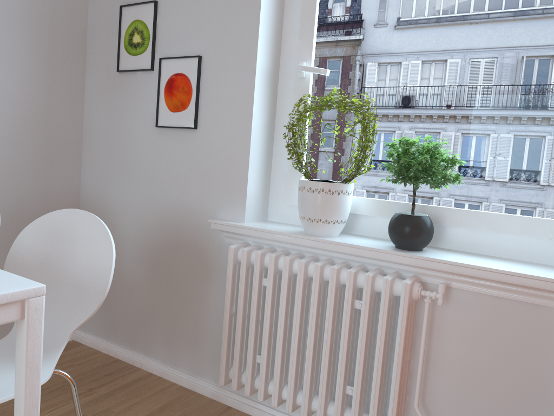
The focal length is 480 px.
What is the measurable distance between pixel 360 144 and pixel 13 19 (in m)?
1.68

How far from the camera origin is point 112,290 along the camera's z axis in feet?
8.22

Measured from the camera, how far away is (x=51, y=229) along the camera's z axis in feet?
5.22

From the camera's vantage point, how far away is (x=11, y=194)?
230 cm

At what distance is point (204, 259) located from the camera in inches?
85.2

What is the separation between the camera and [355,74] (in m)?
1.93

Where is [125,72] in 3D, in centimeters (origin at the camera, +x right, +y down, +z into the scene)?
(-69, -65, 240)

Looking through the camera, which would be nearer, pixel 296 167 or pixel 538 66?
pixel 538 66

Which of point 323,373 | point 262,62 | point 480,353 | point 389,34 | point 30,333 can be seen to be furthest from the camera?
point 262,62

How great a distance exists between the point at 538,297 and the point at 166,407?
1.49 metres

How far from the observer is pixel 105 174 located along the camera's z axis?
8.21 ft

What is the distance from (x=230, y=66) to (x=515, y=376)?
156cm

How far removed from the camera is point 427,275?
1.62 meters

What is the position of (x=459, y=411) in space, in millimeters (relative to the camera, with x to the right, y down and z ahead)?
(653, 695, 1594)

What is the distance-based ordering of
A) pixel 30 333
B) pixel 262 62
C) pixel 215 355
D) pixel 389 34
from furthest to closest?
1. pixel 215 355
2. pixel 262 62
3. pixel 389 34
4. pixel 30 333

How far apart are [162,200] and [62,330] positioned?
3.05 feet

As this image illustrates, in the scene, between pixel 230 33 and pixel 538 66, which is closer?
pixel 538 66

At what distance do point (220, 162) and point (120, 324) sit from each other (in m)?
1.05

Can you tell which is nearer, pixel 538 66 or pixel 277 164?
pixel 538 66

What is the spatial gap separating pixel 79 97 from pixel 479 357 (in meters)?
2.22

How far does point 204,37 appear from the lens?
2.12 meters

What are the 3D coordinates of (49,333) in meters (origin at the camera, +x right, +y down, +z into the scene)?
(-0.66, 0.40, 1.48)

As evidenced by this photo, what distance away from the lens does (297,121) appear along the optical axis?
1.89 m
